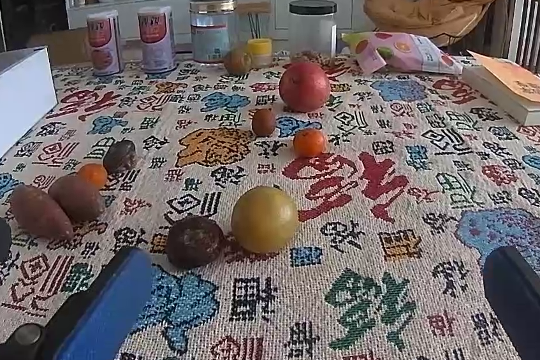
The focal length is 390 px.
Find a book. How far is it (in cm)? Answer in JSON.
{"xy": [533, 101], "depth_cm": 49.3}
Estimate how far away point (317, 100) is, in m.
0.508
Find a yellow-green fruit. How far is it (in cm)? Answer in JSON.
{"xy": [264, 216], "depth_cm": 27.5}
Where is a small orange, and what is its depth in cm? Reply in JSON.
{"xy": [310, 141], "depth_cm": 41.4}
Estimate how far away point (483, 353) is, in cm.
20.3
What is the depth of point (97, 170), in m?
0.348
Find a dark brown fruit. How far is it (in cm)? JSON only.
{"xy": [194, 239], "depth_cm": 27.0}
